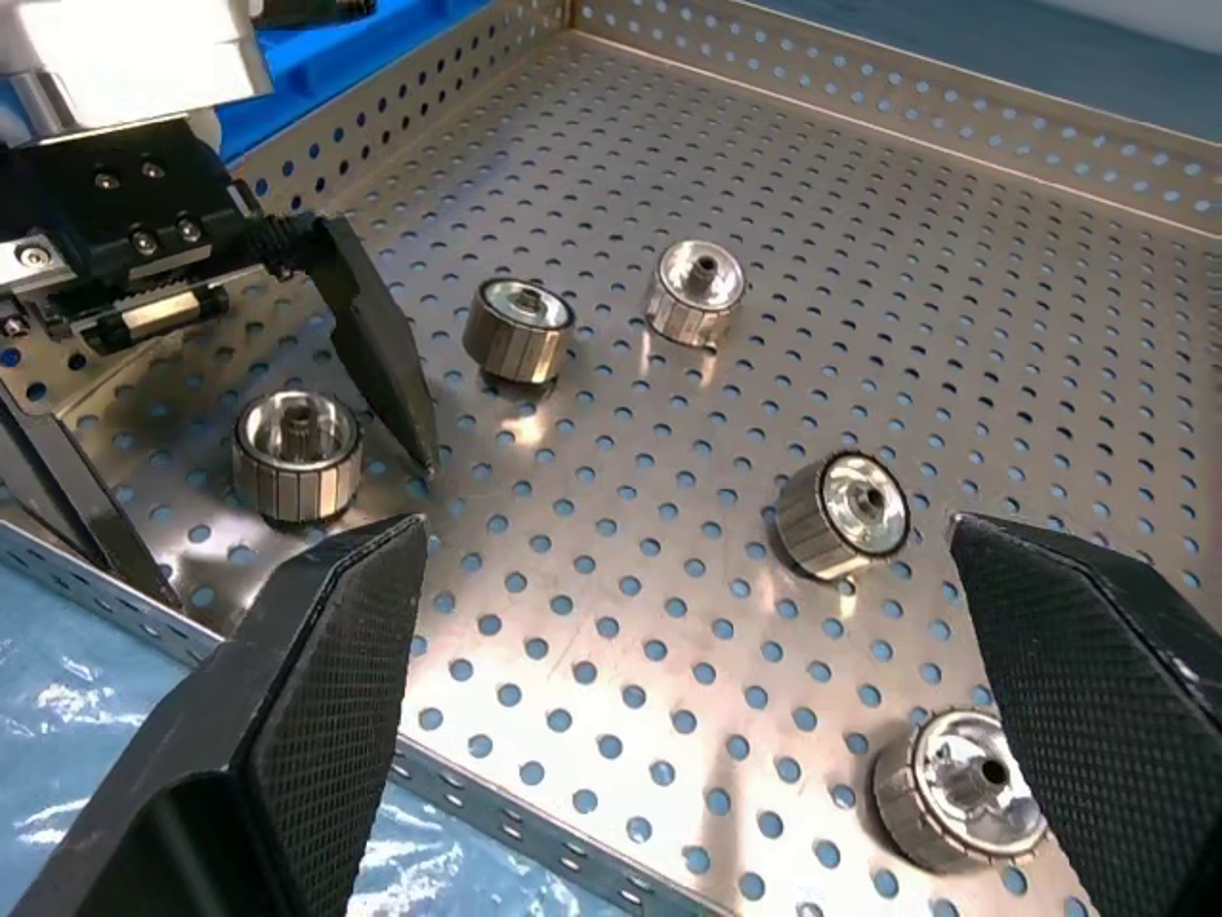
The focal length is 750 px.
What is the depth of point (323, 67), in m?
0.292
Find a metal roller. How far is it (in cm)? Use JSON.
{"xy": [294, 438], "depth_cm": 22.3}
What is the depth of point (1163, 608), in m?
0.070
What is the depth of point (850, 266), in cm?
33.9
